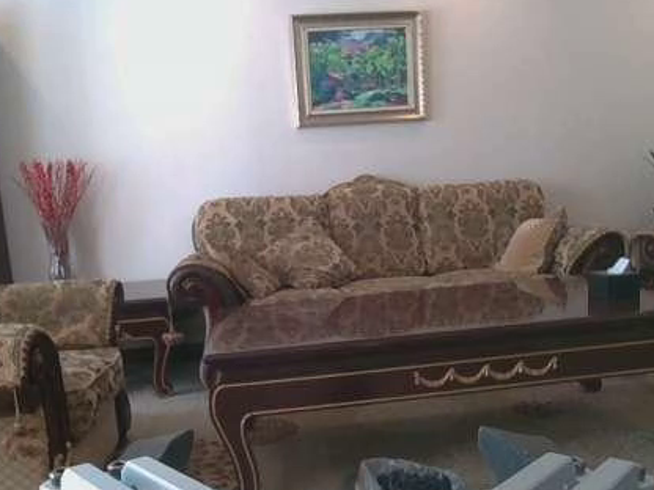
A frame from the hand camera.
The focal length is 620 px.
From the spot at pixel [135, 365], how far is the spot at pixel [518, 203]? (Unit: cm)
Approx. 246.6 centimetres.
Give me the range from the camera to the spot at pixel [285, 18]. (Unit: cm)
Approx. 379.9 centimetres.
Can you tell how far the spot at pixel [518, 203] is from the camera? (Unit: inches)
Approx. 146.3 inches.
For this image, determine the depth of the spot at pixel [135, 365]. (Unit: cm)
Approx. 365.2 centimetres.
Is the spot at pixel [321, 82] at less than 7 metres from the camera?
Yes.
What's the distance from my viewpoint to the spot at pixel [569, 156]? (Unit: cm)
Approx. 407.7 centimetres.
